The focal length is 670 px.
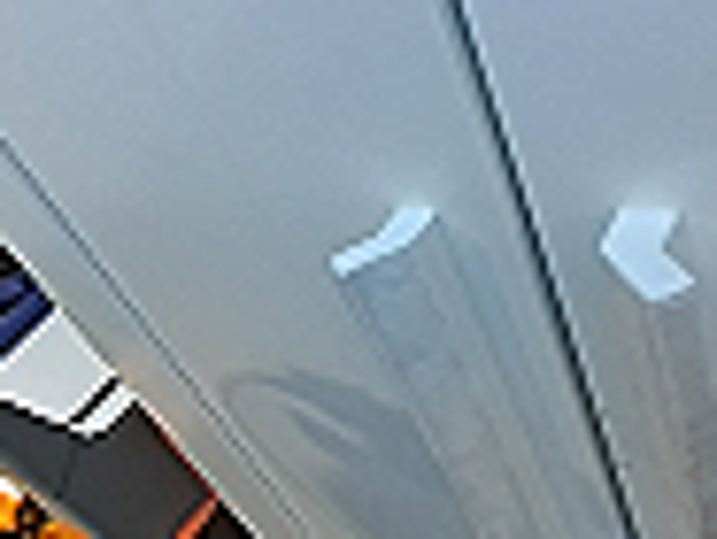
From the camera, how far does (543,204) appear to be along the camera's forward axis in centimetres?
16.7

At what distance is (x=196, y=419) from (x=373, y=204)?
0.313 meters

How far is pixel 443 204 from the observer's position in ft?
0.611

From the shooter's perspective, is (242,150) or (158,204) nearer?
(242,150)

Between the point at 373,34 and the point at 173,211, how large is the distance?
0.150 m

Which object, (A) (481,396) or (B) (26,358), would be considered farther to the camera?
(B) (26,358)

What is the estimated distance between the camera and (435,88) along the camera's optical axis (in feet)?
0.536

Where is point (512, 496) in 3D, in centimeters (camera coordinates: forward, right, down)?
(24.0, 5.5, 8.2)

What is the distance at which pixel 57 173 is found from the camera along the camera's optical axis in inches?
12.85

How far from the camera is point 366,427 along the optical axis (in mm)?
318

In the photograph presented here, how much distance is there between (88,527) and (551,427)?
4.708ft

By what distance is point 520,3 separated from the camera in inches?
5.44

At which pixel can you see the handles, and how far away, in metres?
[443,381], 0.208 metres

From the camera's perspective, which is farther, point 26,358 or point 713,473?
point 26,358

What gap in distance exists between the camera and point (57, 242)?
0.385 meters

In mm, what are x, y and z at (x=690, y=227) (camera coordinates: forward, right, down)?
(149, 74, -9)

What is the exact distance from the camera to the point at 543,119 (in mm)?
152

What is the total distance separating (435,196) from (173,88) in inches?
3.96
